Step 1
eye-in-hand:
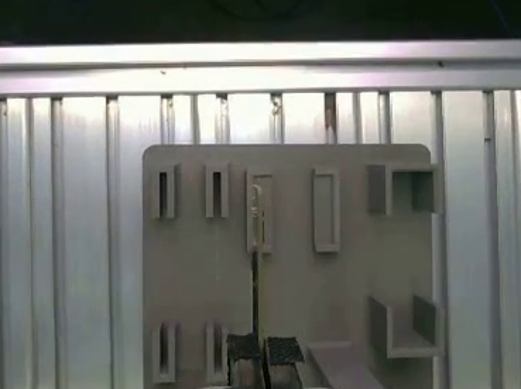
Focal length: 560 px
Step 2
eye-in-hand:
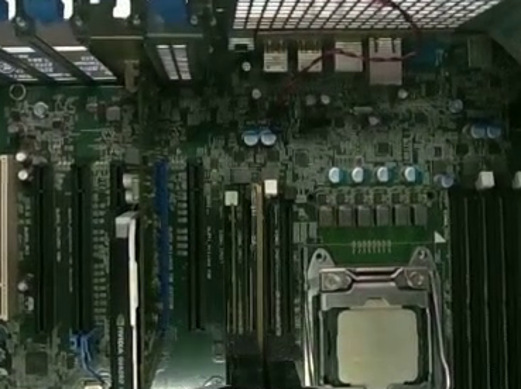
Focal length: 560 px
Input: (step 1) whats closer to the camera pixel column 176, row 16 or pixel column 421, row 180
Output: Pixel column 421, row 180
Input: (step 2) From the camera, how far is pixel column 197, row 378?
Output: 0.308 m
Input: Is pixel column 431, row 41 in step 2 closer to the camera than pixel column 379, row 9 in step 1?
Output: Yes
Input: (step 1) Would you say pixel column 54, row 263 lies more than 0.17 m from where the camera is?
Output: Yes
